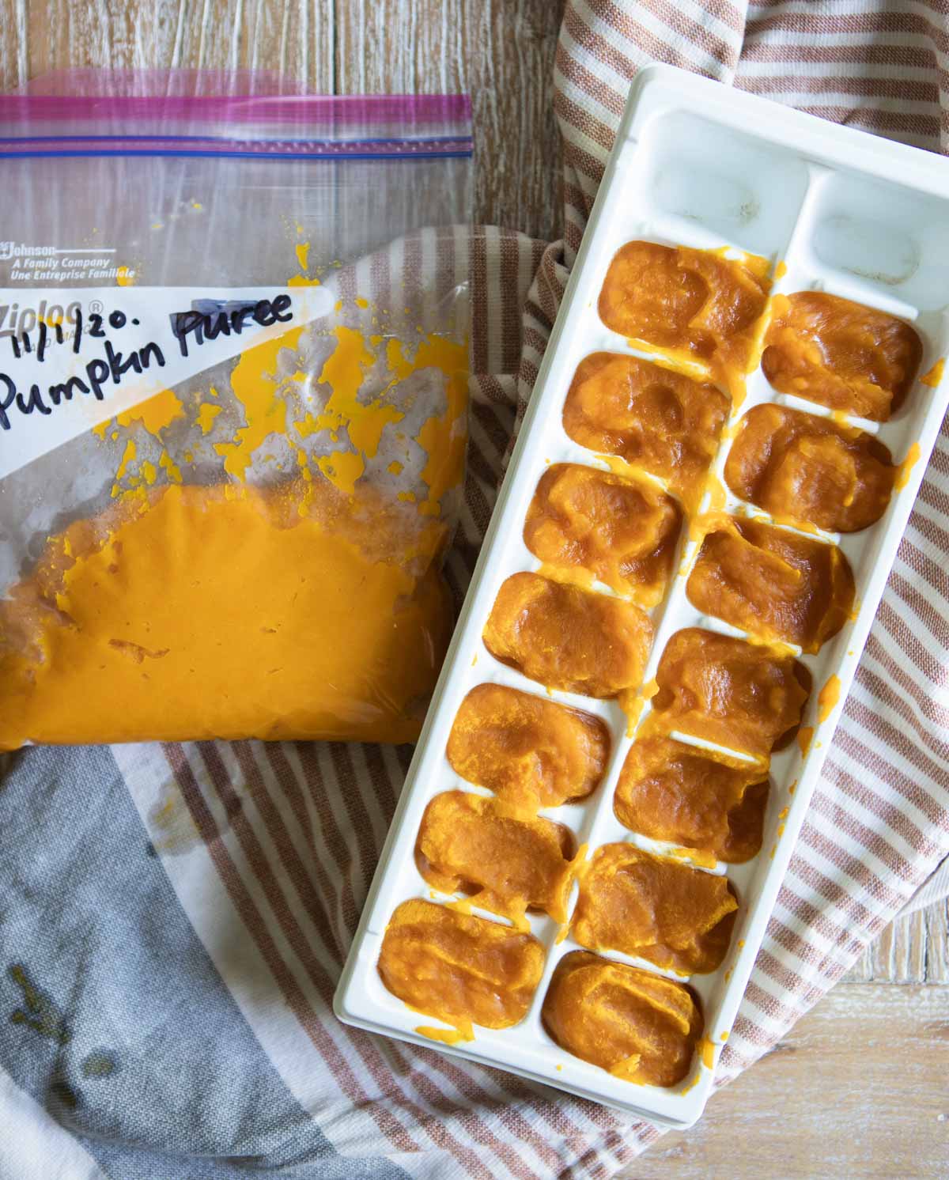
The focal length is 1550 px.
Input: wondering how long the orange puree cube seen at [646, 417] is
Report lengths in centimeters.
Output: 4.3 centimetres.
